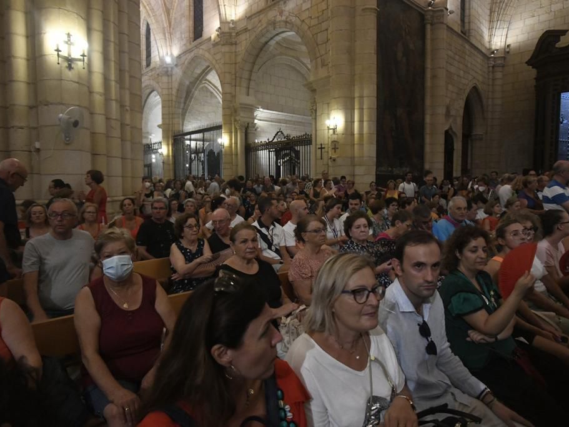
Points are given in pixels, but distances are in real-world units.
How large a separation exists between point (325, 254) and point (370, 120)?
9181 mm

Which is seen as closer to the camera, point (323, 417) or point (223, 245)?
point (323, 417)

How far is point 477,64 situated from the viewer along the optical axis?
1758 cm

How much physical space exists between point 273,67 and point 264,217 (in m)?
14.9

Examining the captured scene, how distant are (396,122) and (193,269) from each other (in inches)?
447

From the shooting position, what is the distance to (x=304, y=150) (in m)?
14.8

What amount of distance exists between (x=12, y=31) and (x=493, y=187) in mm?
11937

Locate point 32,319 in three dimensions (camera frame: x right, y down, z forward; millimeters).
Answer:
(-2069, 873, 2950)

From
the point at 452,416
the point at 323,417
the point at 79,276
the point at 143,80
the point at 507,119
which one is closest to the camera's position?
the point at 323,417

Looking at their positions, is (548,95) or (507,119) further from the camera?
(507,119)

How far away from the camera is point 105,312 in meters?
2.27

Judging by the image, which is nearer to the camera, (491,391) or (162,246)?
(491,391)

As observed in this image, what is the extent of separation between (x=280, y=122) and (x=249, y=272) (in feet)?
54.0

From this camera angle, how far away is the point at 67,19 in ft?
19.5

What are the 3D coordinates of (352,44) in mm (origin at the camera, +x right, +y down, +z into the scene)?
(2191, -5436, 11844)

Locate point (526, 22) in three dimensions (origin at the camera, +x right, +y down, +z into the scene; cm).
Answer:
(1140, -900, 1751)

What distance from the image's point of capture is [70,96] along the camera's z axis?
607cm

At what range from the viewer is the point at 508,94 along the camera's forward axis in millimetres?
18397

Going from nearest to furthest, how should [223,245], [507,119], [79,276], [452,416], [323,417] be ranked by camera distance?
1. [323,417]
2. [452,416]
3. [79,276]
4. [223,245]
5. [507,119]

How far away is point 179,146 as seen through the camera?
65.1ft

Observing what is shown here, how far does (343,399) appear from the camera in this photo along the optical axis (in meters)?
1.70

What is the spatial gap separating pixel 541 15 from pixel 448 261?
2013 cm

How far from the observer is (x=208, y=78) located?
20.5 m
